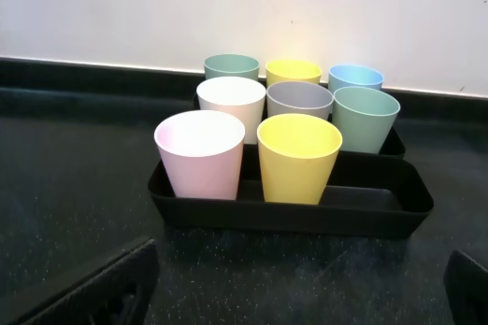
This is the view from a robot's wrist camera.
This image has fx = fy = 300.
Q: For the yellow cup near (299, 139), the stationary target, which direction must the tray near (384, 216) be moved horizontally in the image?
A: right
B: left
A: B: left
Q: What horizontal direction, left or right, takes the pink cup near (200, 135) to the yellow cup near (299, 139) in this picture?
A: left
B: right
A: B: right
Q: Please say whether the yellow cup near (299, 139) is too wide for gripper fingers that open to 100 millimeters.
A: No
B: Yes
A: A: No
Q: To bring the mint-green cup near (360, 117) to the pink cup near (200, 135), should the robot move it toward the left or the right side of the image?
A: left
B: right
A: A: left
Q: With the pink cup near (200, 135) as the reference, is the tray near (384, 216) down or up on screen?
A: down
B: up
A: A: down
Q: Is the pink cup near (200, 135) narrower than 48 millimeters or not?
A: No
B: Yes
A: A: No
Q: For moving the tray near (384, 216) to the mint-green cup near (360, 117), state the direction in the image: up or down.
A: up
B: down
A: A: up
